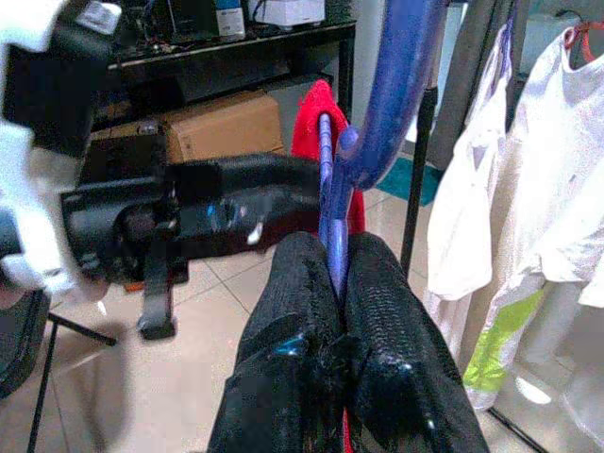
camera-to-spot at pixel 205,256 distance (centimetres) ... 14.4
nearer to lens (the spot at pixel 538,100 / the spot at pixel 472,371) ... spot at pixel 538,100
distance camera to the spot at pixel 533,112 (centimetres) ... 48.0
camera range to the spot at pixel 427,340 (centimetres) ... 6.1
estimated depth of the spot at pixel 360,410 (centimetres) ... 6.0
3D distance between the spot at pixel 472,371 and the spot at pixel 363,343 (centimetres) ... 64.1
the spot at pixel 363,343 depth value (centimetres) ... 6.1
